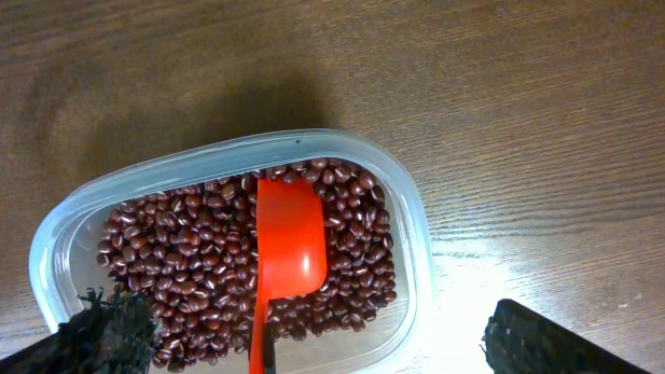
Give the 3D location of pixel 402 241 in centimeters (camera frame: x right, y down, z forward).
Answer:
(3.0, 2.3, 14.9)

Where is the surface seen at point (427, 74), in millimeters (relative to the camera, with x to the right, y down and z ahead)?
(54, -63, 198)

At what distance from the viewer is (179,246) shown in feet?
0.528

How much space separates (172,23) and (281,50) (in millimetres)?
59

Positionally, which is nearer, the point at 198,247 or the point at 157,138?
the point at 198,247

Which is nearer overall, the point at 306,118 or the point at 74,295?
the point at 74,295

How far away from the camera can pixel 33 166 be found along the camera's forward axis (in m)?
0.197

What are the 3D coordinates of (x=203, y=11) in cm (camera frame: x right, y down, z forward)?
(-6.9, -9.4, 18.3)

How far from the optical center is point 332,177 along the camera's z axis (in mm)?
153

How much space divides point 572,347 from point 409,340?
9.8cm

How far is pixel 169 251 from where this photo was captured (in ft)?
0.530

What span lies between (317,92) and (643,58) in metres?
0.190

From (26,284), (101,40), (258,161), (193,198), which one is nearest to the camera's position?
(258,161)

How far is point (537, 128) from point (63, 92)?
273mm

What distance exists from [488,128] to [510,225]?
6.5 centimetres

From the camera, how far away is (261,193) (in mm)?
152

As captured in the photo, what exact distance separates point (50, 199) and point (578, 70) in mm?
319

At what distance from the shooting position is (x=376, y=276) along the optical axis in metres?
0.167

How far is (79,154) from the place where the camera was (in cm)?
19.7

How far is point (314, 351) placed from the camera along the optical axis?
17.6cm

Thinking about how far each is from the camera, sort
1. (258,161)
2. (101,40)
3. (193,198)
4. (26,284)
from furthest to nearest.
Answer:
(26,284) > (101,40) > (193,198) > (258,161)

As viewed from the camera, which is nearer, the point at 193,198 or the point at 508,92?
the point at 193,198

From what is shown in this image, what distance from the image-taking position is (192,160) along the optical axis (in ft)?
0.429
